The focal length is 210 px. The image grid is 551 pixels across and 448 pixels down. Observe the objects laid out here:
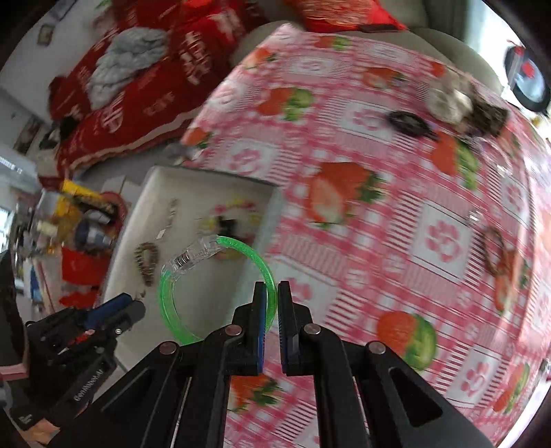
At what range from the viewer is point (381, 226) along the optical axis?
0.193 metres

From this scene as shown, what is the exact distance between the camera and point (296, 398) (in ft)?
0.556

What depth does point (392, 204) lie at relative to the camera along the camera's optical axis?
0.638 ft

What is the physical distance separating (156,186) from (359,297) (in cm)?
31.2

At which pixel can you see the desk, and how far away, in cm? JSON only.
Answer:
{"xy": [395, 206], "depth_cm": 19.3}

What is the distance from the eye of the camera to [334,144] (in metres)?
0.233

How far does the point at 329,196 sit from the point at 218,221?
0.127 meters

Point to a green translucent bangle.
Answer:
(165,293)

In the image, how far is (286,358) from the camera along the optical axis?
0.064 meters

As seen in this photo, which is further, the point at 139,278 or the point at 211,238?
the point at 139,278

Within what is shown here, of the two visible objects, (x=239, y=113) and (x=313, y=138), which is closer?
(x=313, y=138)

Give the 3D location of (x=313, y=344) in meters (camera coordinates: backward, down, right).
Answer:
(-0.067, 0.038, 0.016)

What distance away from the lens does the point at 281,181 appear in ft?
0.786

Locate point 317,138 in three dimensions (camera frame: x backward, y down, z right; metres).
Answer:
(-0.242, -0.122, 0.059)

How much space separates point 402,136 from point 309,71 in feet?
0.676

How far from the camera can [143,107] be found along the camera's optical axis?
0.836 meters

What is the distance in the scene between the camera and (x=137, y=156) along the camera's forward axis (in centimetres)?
124.0

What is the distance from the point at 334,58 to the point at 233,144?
0.889 ft

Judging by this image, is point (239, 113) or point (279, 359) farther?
point (239, 113)
